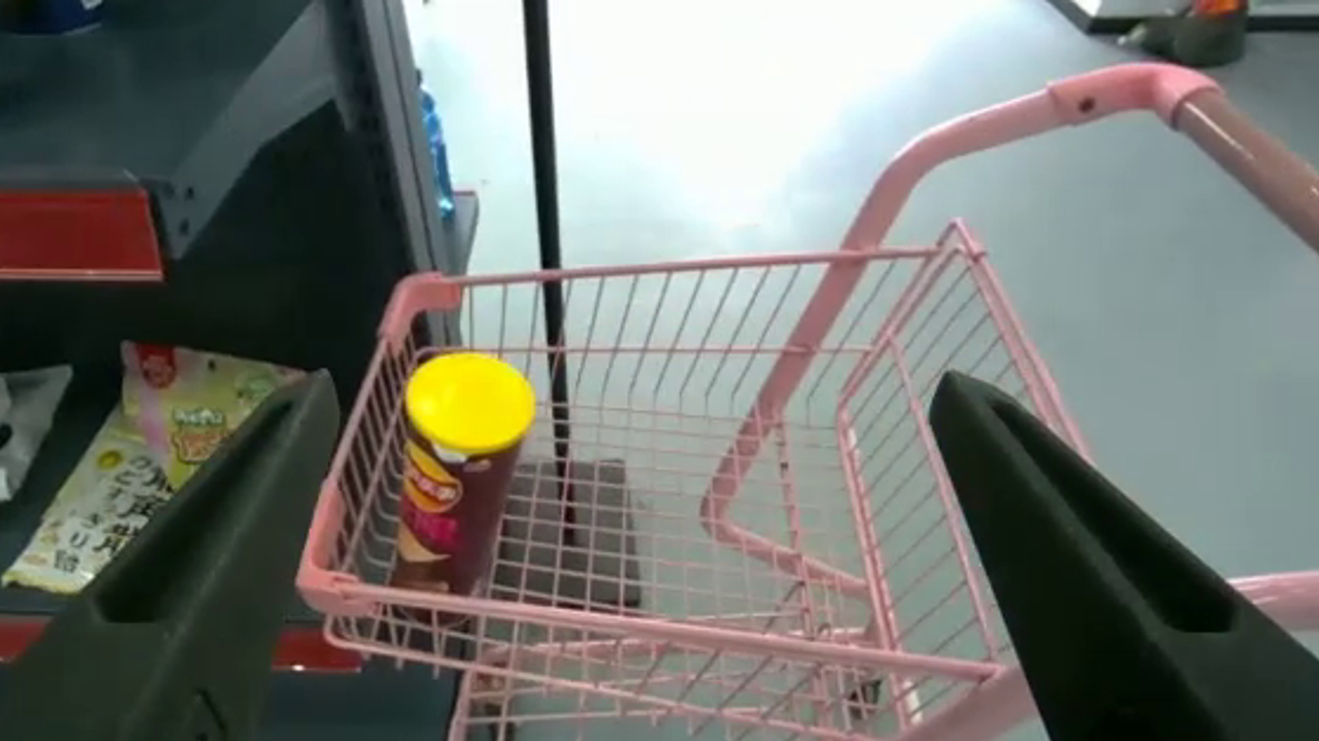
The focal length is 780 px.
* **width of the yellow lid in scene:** 6.7 cm
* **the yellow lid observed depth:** 41.2 cm
